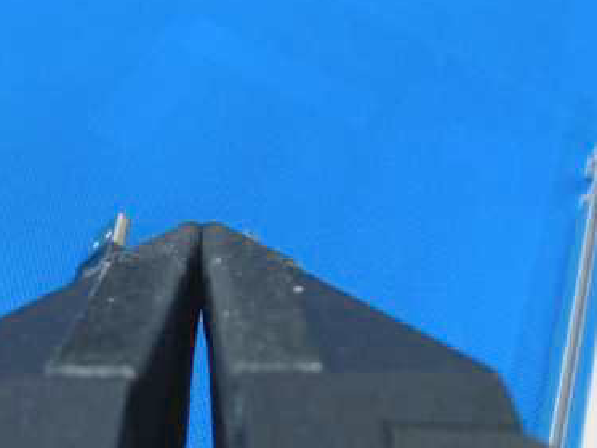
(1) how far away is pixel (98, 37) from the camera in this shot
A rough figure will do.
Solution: 13 in.
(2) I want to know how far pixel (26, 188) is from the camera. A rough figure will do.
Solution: 11 in.
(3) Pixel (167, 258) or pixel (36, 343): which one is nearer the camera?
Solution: Pixel (36, 343).
